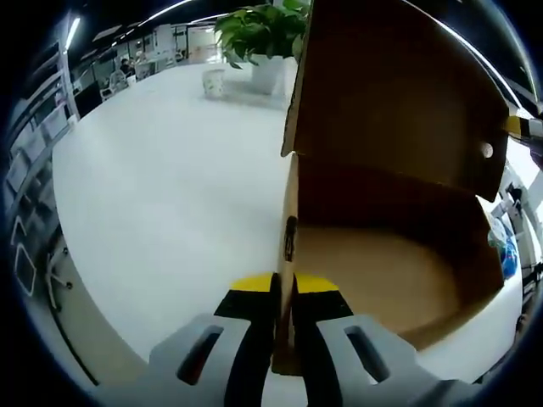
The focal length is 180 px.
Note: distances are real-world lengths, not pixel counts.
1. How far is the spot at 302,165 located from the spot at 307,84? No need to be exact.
7 centimeters
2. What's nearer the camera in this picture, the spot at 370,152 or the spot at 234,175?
the spot at 370,152
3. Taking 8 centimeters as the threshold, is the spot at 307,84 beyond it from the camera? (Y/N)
Y
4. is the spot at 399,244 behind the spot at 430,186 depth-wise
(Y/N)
Y
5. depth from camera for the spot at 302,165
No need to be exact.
16 centimeters
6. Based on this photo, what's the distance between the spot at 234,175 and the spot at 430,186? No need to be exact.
26 centimeters
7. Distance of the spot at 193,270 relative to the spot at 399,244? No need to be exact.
25 centimeters
